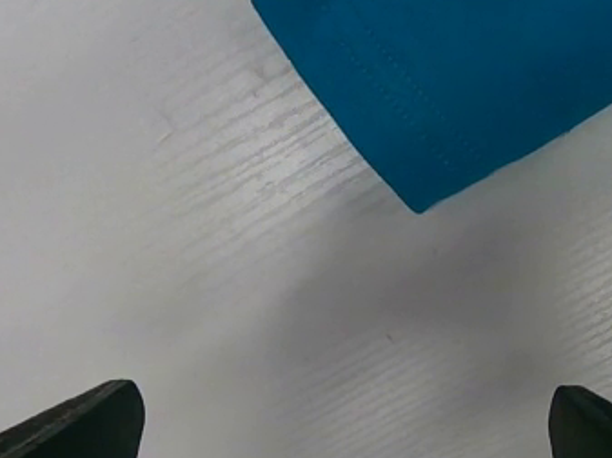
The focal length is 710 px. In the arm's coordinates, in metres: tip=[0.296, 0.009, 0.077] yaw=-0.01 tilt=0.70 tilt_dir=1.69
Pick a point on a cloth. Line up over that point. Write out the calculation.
Cloth: at (460, 11)
Going straight down, the gripper lands at: (376, 334)
Offset right in the image ≈ 0.022 m
Offset up in the image ≈ 0.085 m
Image right, in the arm's axes = (cos(yaw), sin(yaw)) = (cos(-0.01), sin(-0.01)) = (1.000, -0.010)
Image up, in the arm's axes = (-sin(yaw), cos(yaw)) = (0.010, 1.000)
Move = offset right × image right + offset up × image up = 0.022 × (1.000, -0.010) + 0.085 × (0.010, 1.000) = (0.023, 0.085) m
Goal = tip + move = (0.296, 0.009) + (0.023, 0.085) = (0.319, 0.094) m
Length of the move = √(0.023² + 0.085²) = 0.088 m
Lined up to begin with (within 0.02 m)? 0.088 ≥ 0.02, so no
